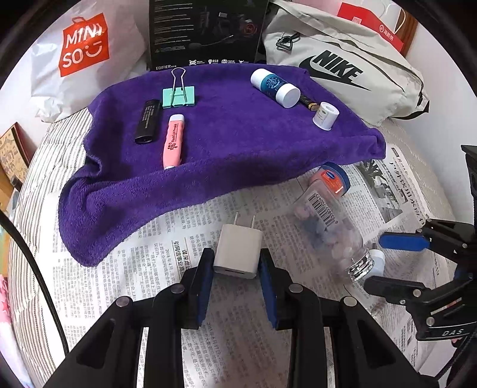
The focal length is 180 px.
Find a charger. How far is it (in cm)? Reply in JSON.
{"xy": [237, 255], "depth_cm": 10.6}
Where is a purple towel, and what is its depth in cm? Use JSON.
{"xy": [242, 140], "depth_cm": 18.0}
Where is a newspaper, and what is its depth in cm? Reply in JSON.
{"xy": [235, 349], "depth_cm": 9.3}
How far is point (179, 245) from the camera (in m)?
0.13
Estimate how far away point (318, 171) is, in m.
0.16
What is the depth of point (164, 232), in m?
0.13
